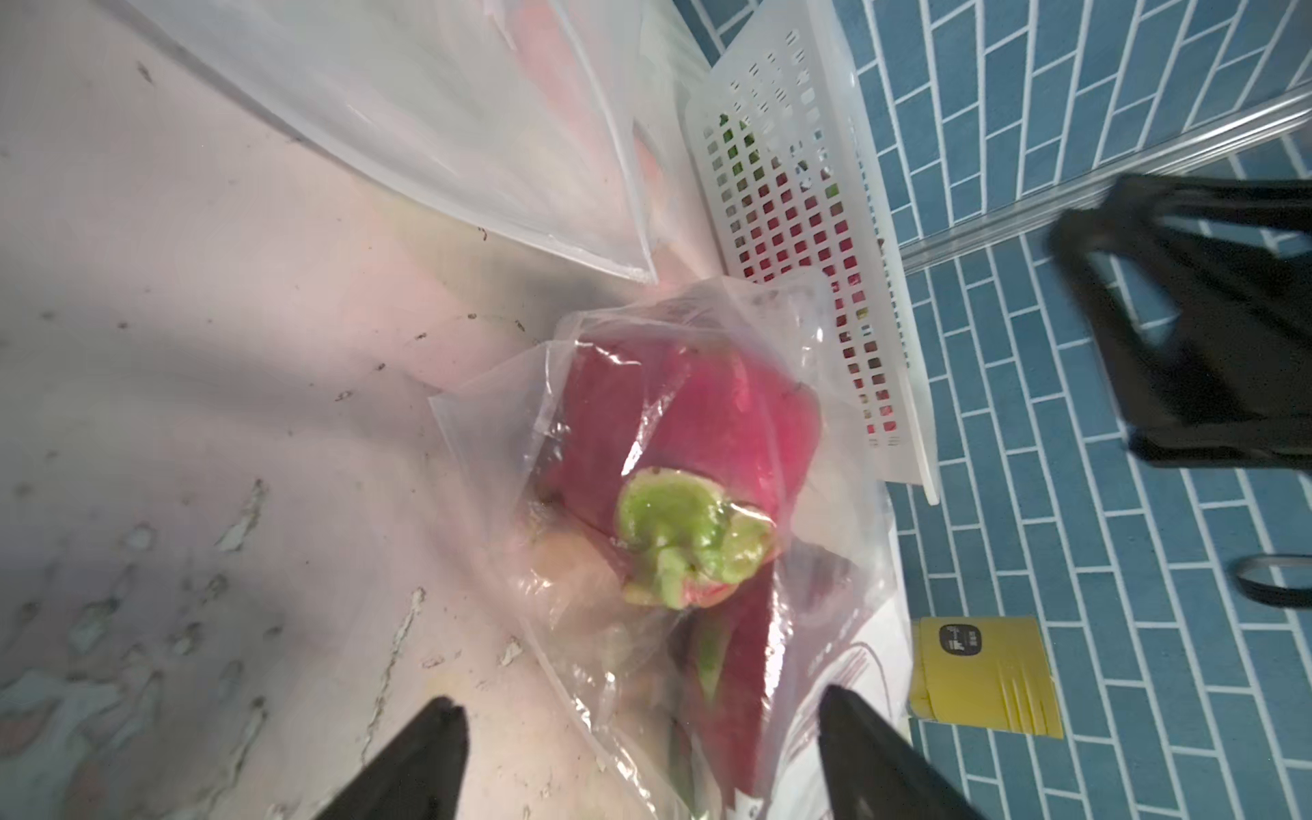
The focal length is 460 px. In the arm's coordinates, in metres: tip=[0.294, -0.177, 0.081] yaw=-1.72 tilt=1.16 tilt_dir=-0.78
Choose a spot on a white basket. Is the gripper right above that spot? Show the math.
White basket: pixel (786, 172)
Spot straight below the gripper: (453, 679)
Offset right in the image ~ 0.149 m
Offset up in the image ~ 0.272 m
Image right, in the arm's axes = (cos(yaw), sin(yaw)) = (cos(-1.72), sin(-1.72)) = (-0.149, -0.989)
Image up, in the arm's axes = (-sin(yaw), cos(yaw)) = (0.989, -0.149)
Move = offset right * image right + offset up * image up = 0.149 * (-0.149, -0.989) + 0.272 * (0.989, -0.149) = (0.247, -0.188) m
Target = tip + move = (0.294, -0.177) + (0.247, -0.188) = (0.541, -0.365) m
Distance to move = sqrt(0.247**2 + (-0.188)**2) = 0.310 m
Lined up (within 0.02 m)? 0.310 >= 0.02, so no
